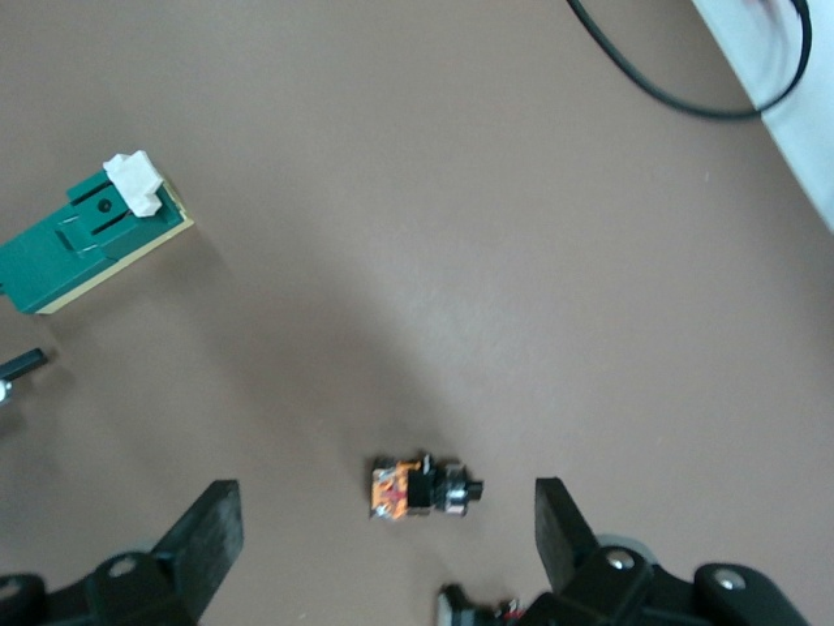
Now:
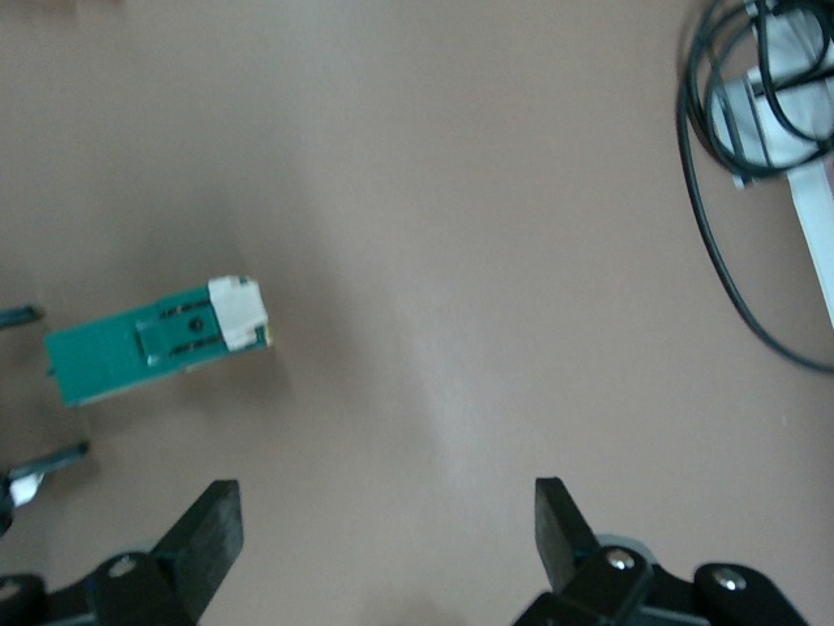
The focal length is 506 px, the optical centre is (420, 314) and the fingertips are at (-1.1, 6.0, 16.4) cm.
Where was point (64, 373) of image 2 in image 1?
[10, 284]
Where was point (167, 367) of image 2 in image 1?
[95, 254]
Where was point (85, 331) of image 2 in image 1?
[15, 243]
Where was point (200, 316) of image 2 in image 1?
[106, 197]
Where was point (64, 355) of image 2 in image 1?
[4, 268]
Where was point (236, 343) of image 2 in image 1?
[141, 209]
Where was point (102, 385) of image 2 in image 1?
[44, 287]
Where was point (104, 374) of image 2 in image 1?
[43, 277]
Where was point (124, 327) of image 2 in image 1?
[46, 231]
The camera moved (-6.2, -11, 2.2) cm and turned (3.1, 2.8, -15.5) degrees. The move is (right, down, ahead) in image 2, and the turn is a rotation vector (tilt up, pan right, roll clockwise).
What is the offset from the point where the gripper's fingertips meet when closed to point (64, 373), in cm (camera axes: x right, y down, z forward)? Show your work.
In image 1: (10, 284)
Lens distortion: small
With the camera's turn undone = (10, 284) rotated by (-3.1, -2.8, 15.5) degrees = (-9, 195)
Parallax in y = 195 - 373 = -178 px
Pixels from centre = 195 - 314 = -119 px
Depth = (focal length * move down - pixels from centre * move ahead) / parallax = (506 * (-11) - (-119) * 2.2) / (-178) = (-5566 - (-261.8)) / (-178) = -5304.2 / (-178) = 29.8 cm
Right of the camera ~ -21.2 cm
Down from the camera ~ 3.5 cm
From the fingertips = (right, down, depth) - fingertips = (-21.2, 3.5, 29.8) - (-1.1, 6.0, 16.4) = (-20.1, -2.5, 13.4) cm
If I closed now, would that point be between the fingertips? no
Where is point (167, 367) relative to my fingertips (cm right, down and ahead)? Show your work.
In image 1: (95, 254)
Lens distortion: small
With the camera's turn undone = (95, 254) rotated by (-3.1, -2.8, 15.5) degrees = (88, 190)
Parallax in y = 190 - 367 = -177 px
Pixels from centre = 190 - 314 = -124 px
Depth = (focal length * move down - pixels from centre * move ahead) / parallax = (506 * (-11) - (-124) * 2.2) / (-177) = (-5566 - (-272.8)) / (-177) = -5293.2 / (-177) = 29.9 cm
Right of the camera ~ -15.1 cm
Down from the camera ~ 3.1 cm
From the fingertips = (right, down, depth) - fingertips = (-15.1, 3.1, 29.9) - (-1.1, 6.0, 16.4) = (-14.0, -2.9, 13.5) cm
If I closed now, would that point be between the fingertips? no
